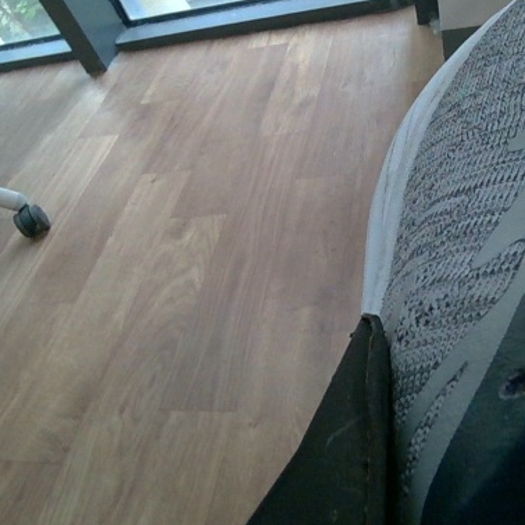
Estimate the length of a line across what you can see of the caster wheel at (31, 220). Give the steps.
Real size ~ 6.3 cm
Edges: (20, 210), (45, 234)
Apparent size = sqrt((45 - 20)**2 + (234 - 210)**2) = 35 px
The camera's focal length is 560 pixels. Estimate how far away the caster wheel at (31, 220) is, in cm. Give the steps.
Distance = focal length * real size / apparent size = 560 * 6.3 / 35 = 100.8 cm
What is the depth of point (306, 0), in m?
1.393
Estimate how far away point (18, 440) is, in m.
0.722
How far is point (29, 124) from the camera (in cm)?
136.7
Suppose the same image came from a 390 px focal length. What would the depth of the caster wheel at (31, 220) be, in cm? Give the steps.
Distance = focal length * real size / apparent size = 390 * 6.3 / 35 = 70.2 cm
